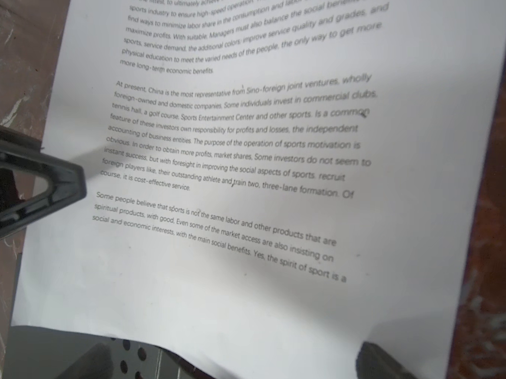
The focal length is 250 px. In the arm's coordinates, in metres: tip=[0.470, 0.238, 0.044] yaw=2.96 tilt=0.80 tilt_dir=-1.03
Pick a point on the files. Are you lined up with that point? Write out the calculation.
Files: at (251, 141)
Where the gripper would land, going straight down: (261, 332)
Offset right in the picture ≈ -0.004 m
Offset up in the picture ≈ 0.086 m
Picture right, in the arm's axes = (cos(yaw), sin(yaw)) = (cos(2.96), sin(2.96)) = (-0.984, 0.181)
Picture up, in the arm's axes = (-sin(yaw), cos(yaw)) = (-0.181, -0.984)
Move = offset right × picture right + offset up × picture up = -0.004 × (-0.984, 0.181) + 0.086 × (-0.181, -0.984) = (-0.012, -0.085) m
Target = tip + move = (0.470, 0.238) + (-0.012, -0.085) = (0.458, 0.153) m
Length of the move = √((-0.012)² + (-0.085)²) = 0.086 m
Lined up (within 0.02 m)? 0.086 ≥ 0.02, so no
